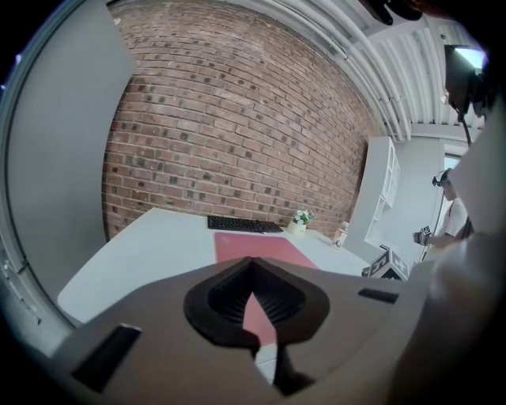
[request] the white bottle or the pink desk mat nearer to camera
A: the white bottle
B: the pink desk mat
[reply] B
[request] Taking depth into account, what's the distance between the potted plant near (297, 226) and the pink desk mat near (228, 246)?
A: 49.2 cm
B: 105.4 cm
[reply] A
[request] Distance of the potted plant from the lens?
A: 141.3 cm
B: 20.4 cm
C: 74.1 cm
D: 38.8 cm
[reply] C
